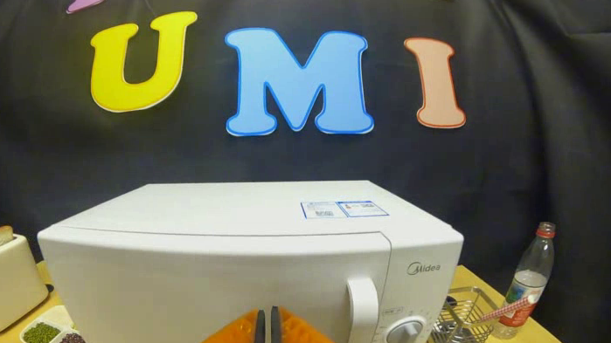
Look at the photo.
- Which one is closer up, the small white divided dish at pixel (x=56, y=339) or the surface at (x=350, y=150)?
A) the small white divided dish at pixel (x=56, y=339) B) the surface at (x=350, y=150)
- A
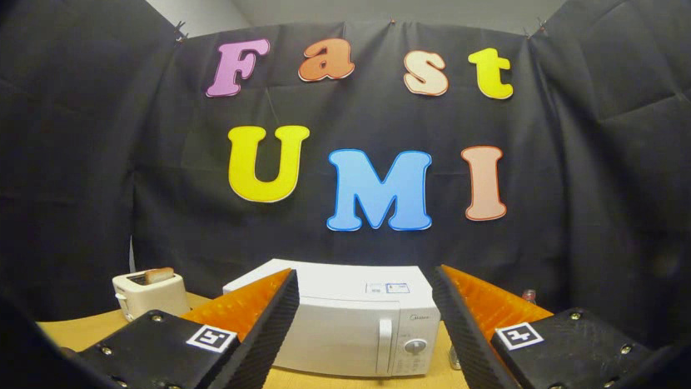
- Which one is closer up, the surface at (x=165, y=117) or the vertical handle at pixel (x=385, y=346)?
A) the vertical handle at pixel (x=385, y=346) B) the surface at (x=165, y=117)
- A
